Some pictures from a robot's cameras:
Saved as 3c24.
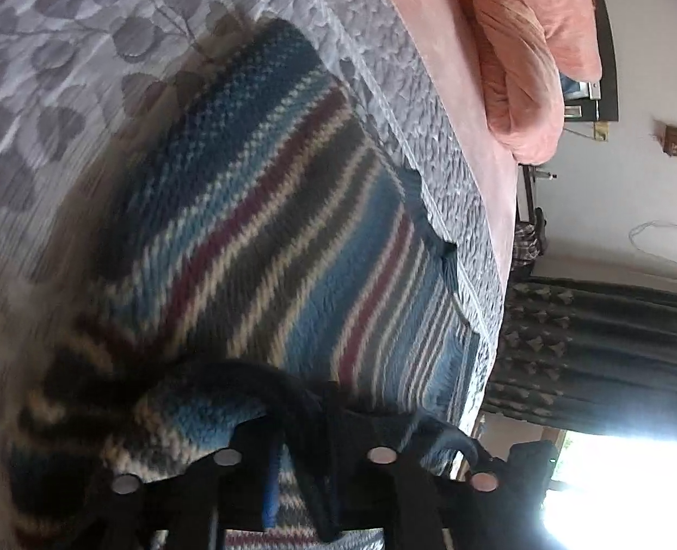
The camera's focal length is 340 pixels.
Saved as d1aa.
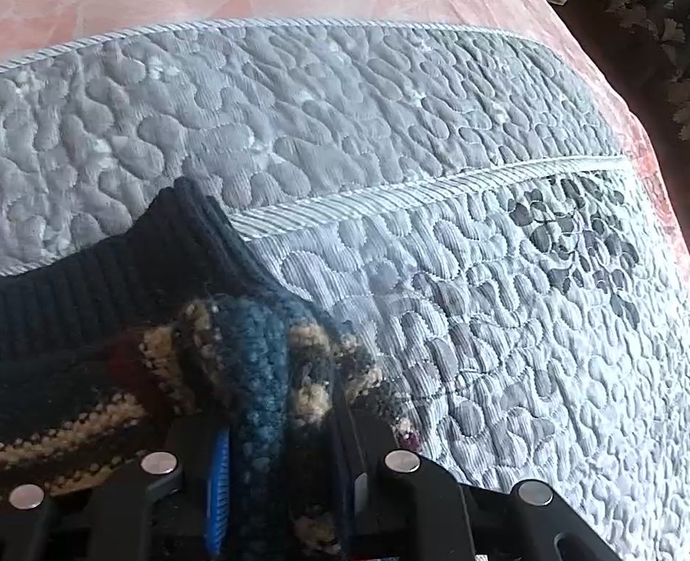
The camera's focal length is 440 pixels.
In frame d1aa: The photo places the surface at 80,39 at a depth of 239 millimetres.
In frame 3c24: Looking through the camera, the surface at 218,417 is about 111 millimetres away.
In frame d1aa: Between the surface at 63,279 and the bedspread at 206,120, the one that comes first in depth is the surface at 63,279.
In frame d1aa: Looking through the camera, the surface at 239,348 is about 106 millimetres away.
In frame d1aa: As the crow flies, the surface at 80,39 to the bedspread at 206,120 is 126 millimetres.
